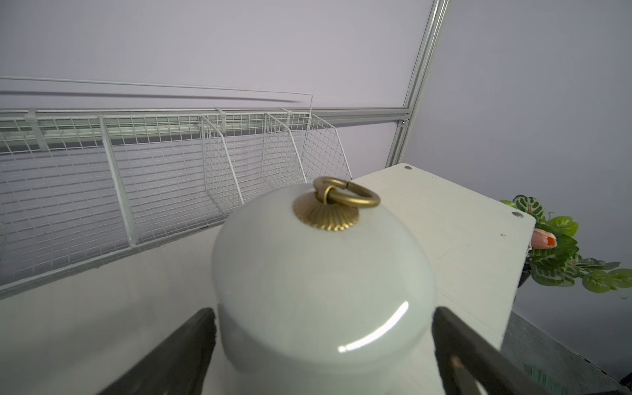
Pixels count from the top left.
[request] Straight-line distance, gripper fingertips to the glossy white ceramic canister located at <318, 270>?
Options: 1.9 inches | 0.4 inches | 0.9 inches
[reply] 1.9 inches
